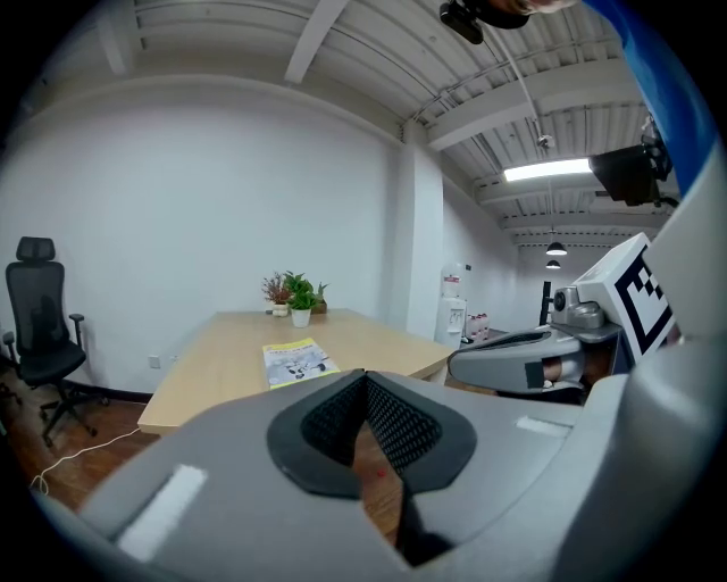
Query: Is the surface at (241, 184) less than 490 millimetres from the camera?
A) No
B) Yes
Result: A)
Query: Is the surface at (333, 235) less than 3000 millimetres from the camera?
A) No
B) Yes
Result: B)
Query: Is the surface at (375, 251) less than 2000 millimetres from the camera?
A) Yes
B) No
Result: A)
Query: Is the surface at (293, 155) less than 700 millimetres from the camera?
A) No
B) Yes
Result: A)
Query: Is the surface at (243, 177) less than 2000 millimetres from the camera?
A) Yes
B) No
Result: A)
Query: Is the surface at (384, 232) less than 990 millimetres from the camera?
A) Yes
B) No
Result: B)
